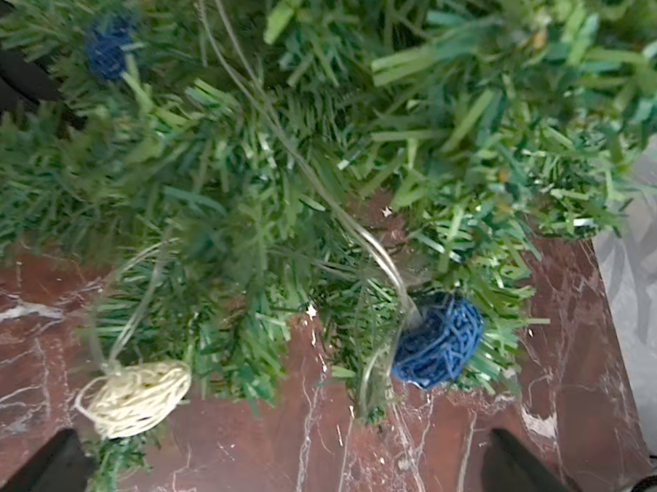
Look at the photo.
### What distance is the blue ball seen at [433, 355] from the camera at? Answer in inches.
about 5.6 inches

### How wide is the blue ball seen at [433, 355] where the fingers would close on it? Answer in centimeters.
about 1.8 centimeters

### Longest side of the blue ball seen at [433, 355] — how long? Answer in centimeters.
about 2.9 centimeters

